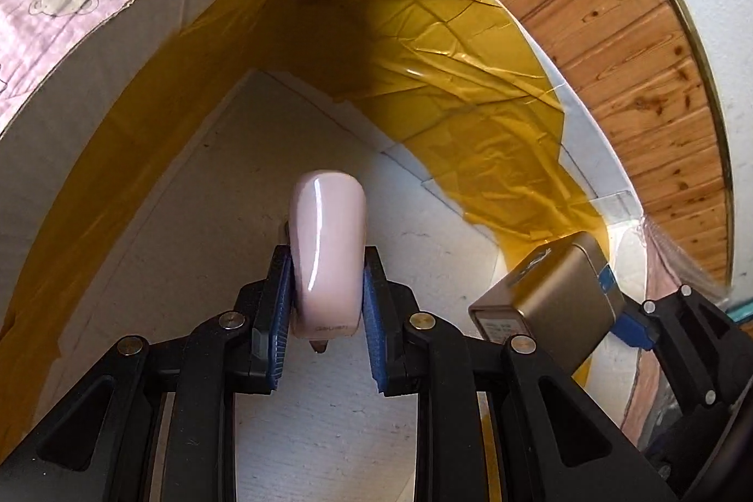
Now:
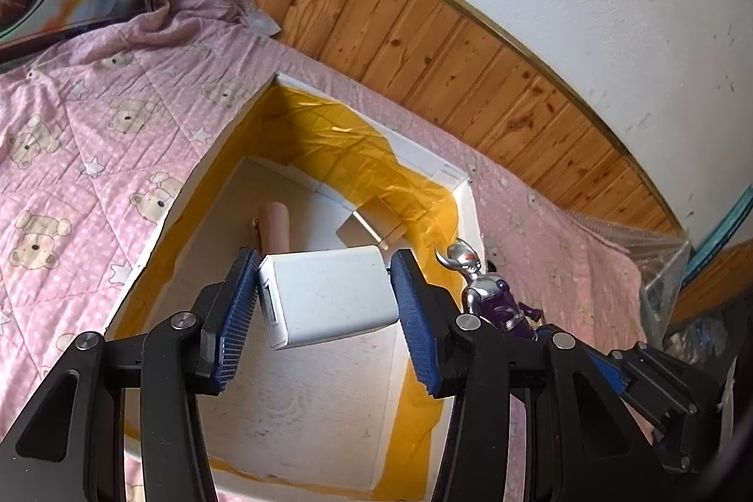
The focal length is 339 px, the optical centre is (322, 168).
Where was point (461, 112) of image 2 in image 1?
[589, 62]
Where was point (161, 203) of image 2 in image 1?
hidden
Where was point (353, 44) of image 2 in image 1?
out of view
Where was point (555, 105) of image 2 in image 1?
[693, 102]
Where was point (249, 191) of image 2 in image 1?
[252, 143]
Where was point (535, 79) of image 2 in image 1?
[685, 59]
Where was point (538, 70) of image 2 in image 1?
[693, 52]
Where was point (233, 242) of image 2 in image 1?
[199, 258]
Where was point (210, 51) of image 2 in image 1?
out of view
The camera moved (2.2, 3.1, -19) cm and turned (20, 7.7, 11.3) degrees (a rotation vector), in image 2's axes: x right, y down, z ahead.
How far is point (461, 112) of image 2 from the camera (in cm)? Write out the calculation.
Same point in image 1: (589, 62)
Lens distortion: too large to triangulate
Depth ≈ 61.4 cm
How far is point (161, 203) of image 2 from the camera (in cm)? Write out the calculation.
Same point in image 1: hidden, so can't triangulate
Depth ≈ 29.8 cm
